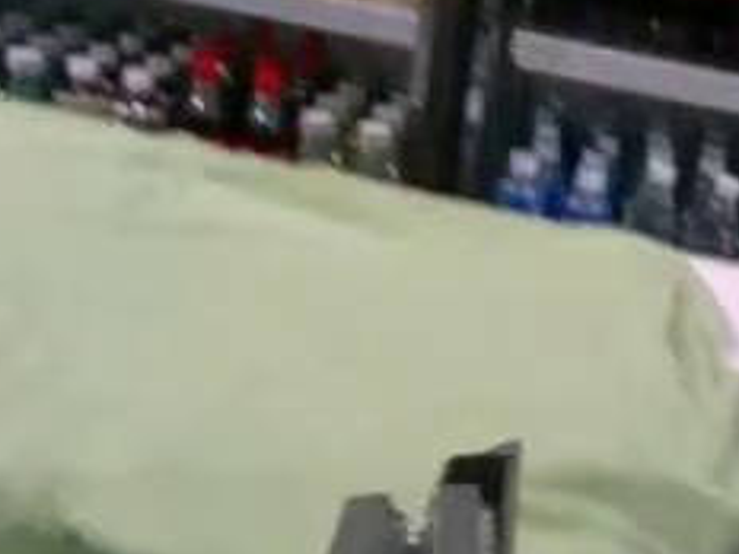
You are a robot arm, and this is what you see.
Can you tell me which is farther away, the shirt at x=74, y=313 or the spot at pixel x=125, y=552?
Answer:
The shirt at x=74, y=313 is the more distant one.
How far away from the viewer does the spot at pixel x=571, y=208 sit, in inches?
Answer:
The camera is 48.7 inches from the spot at pixel x=571, y=208.
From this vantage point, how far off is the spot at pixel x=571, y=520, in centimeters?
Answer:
I'd estimate 30.7 centimeters.
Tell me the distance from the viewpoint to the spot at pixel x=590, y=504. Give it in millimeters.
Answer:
I'd say 311 millimeters.
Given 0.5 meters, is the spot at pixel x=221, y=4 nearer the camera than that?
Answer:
nope
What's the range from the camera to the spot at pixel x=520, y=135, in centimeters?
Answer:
Approximately 135.1 centimeters.
